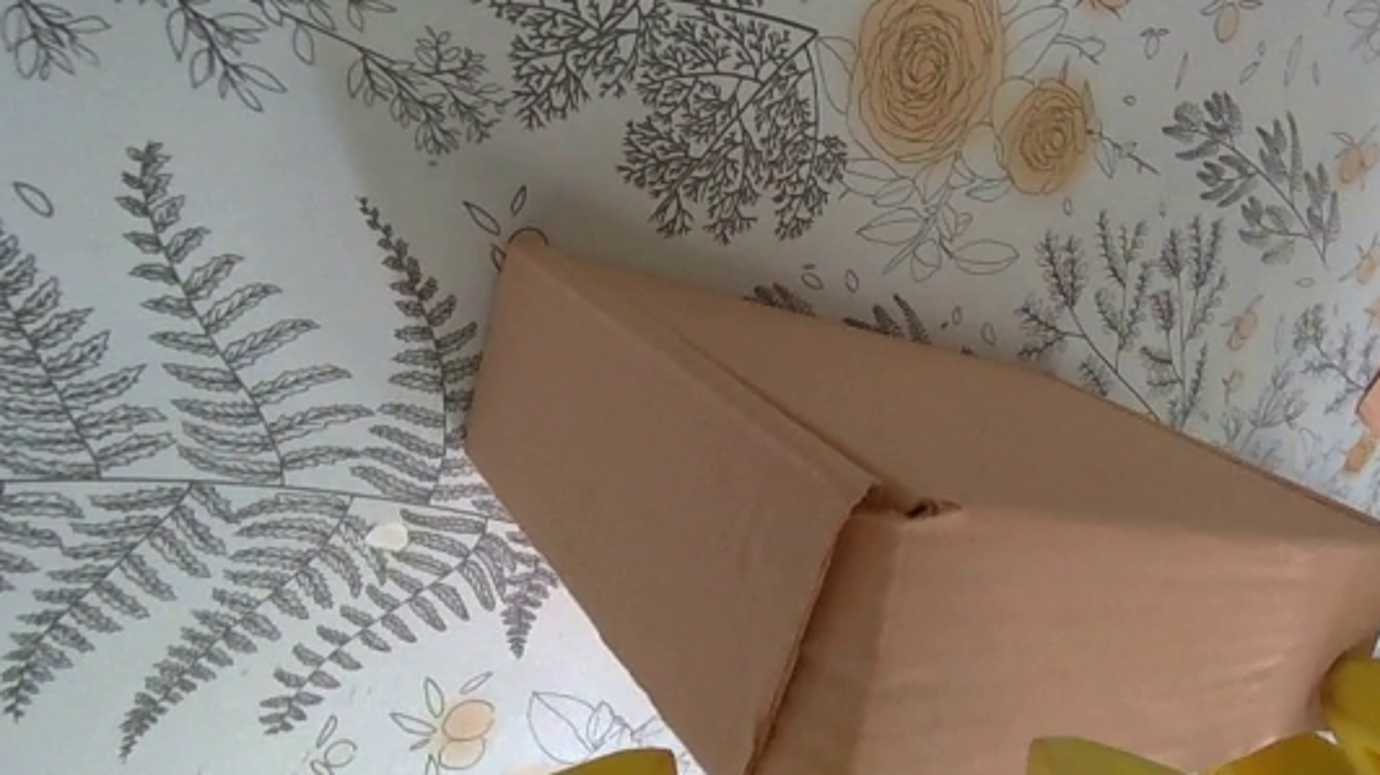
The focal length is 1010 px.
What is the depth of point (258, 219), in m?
0.150
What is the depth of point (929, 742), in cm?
11.4
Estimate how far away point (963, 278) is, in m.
0.239
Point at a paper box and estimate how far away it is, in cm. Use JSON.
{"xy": [875, 563], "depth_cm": 10.2}
